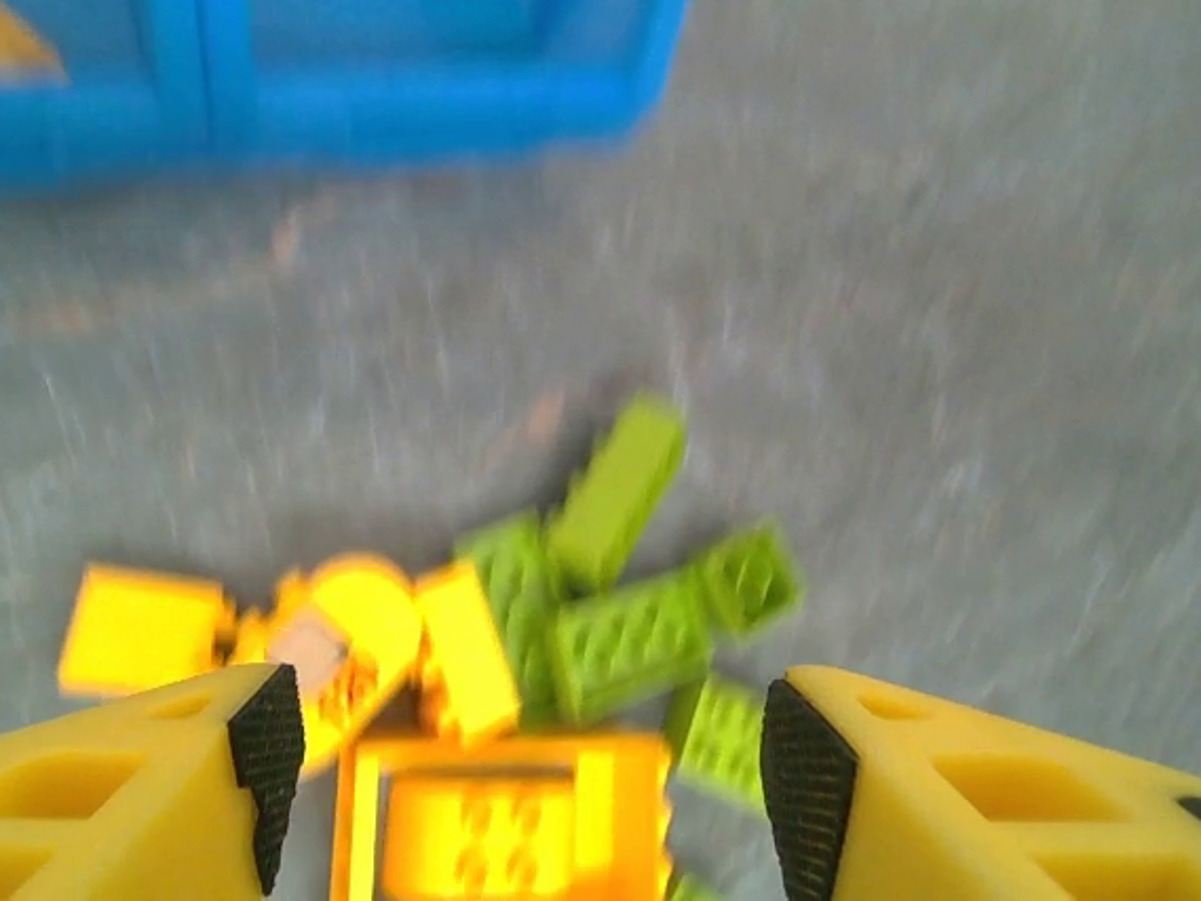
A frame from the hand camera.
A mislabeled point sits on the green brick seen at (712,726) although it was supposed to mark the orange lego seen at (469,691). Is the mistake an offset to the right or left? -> right
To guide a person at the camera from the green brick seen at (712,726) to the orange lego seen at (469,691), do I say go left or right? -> left
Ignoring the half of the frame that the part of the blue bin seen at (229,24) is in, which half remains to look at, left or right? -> right
